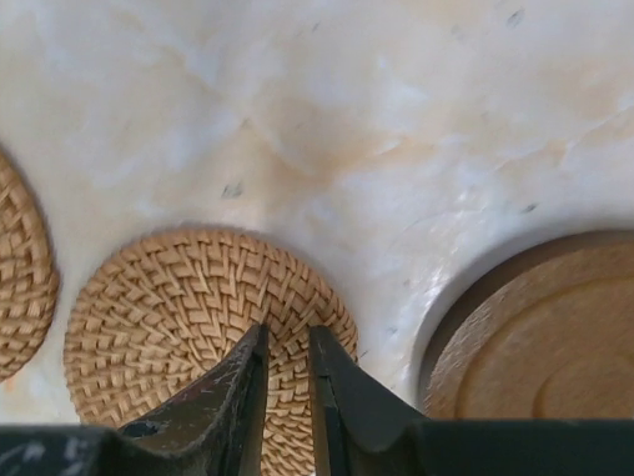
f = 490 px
Q: Distance of the spot at [78, 131] from camera < 7 centimetres? True or false?
A: False.
Q: Which is the far one, the spot at [266, 30] or the spot at [336, 425]?
A: The spot at [266, 30].
Q: how far apart the spot at [301, 20] and the spot at [54, 5]
Report lengths in centimetres.
A: About 6.7 centimetres.
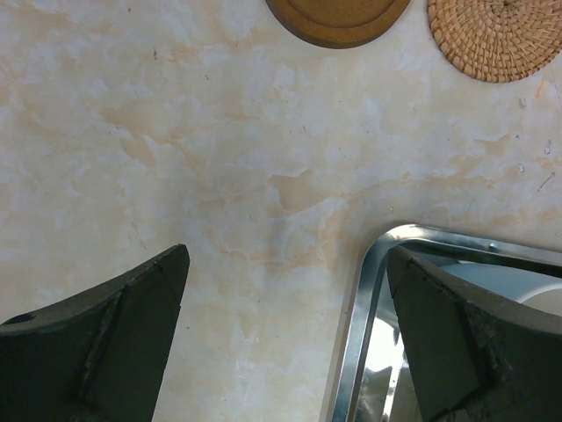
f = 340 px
Q: Distance of the spot at [165, 252] from camera < 6.7 centimetres? True or false?
A: False.
Q: Which is the far one, the spot at [548, 352] or the spot at [83, 301]?
A: The spot at [83, 301].
Q: how far apart the spot at [281, 319] and the spot at [517, 27]
Report lengths in centimetres.
A: About 26.6 centimetres.
